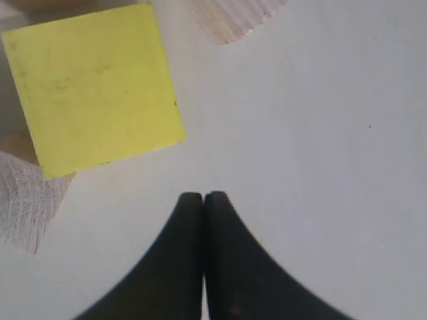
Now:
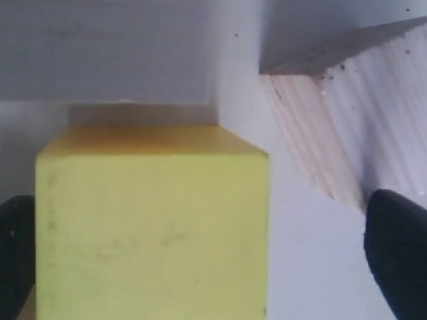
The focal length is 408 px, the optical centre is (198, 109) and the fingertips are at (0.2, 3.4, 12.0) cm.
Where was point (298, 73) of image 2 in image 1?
out of view
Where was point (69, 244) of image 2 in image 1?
[37, 84]
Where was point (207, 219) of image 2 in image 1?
[122, 51]
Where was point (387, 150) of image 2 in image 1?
out of view
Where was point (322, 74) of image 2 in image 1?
out of view
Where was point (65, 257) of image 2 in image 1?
[37, 92]
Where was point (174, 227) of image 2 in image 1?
[101, 60]
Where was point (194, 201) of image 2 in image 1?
[109, 41]
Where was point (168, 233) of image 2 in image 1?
[99, 65]
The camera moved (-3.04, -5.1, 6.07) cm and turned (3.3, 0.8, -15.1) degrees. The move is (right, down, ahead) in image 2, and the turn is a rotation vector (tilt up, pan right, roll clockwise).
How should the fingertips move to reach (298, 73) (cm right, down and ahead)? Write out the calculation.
Match in image 1: out of view, so can't triangulate
Depth by eye ~ 13.7 cm
Right of the camera = (x - centre x) * depth / focal length = (298 - 198) * 13.7 / 408 = 3.4 cm
Down from the camera = (y - centre y) * depth / focal length = (73 - 109) * 13.7 / 408 = -1.2 cm
From the fingertips = (right, down, depth) - fingertips = (3.4, -1.2, 13.7) - (0.2, 3.4, 12.0) = (3.2, -4.6, 1.7) cm
Is that point where the fingertips would close? no
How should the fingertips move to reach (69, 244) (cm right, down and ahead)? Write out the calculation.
Match in image 1: (37, 84)
Lens distortion: small
Without the rotation = (37, 84) rotated by (-3.3, -0.8, 15.1) degrees = (40, 65)
Shift in y = 65 - 244 = -179 px
Pixels from centre = 65 - 109 = -44 px
Depth = (focal length * move down - pixels from centre * move ahead) / shift = (408 * (-5.1) - (-44) * 6.07) / (-179) = (-2080.8 - (-267.08)) / (-179) = -1813.72 / (-179) = 10.1 cm
Right of the camera = (x - centre x) * depth / focal length = (69 - 198) * 10.1 / 408 = -3.2 cm
Down from the camera = (y - centre y) * depth / focal length = (244 - 109) * 10.1 / 408 = 3.3 cm
From the fingertips = (right, down, depth) - fingertips = (-3.2, 3.3, 10.1) - (0.2, 3.4, 12.0) = (-3.4, -0.1, -1.9) cm
Is that point where the fingertips would close? maybe
